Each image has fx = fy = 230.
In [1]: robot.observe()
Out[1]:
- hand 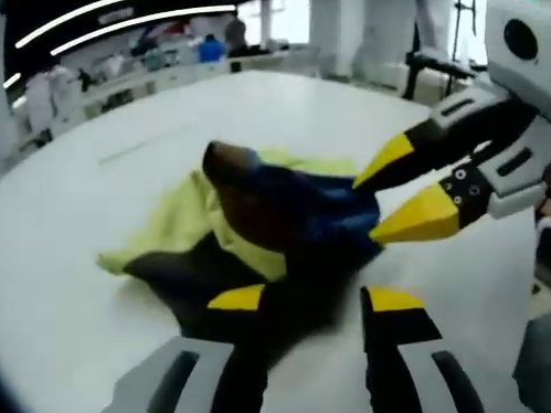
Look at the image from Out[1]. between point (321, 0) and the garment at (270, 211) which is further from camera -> Point (321, 0) is deeper.
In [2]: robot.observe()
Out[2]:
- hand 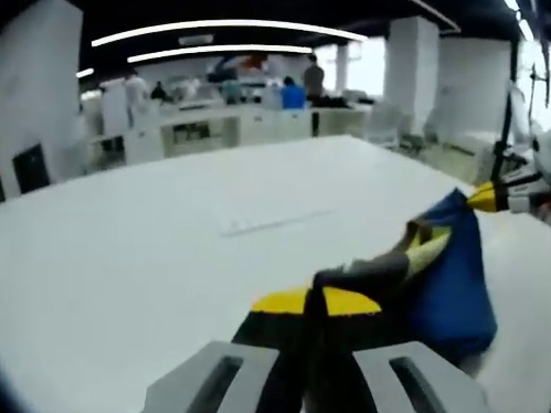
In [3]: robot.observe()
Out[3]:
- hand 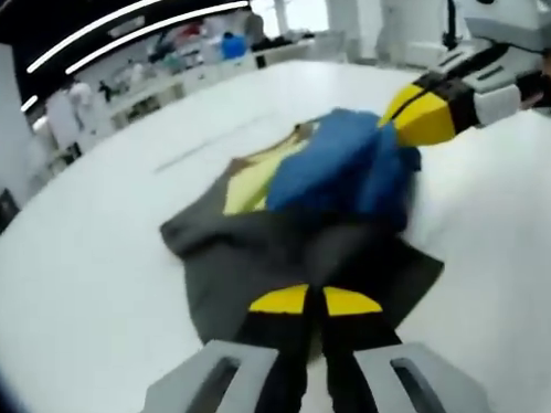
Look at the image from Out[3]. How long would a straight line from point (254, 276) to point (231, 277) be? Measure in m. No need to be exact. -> Close to 0.02 m.
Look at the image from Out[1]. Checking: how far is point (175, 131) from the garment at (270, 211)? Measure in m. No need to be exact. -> Best guess: 0.39 m.
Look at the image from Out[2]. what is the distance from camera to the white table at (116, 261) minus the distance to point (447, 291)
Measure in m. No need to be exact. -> 0.18 m behind.
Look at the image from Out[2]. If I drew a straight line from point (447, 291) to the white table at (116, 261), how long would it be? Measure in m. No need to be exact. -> About 0.51 m, straight-line.
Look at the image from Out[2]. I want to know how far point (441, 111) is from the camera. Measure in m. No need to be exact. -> Depth: 3.29 m.
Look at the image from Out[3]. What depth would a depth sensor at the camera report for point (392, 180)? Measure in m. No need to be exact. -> I'd estimate 0.13 m.
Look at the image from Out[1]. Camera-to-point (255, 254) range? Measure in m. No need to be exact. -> I'd say 0.13 m.
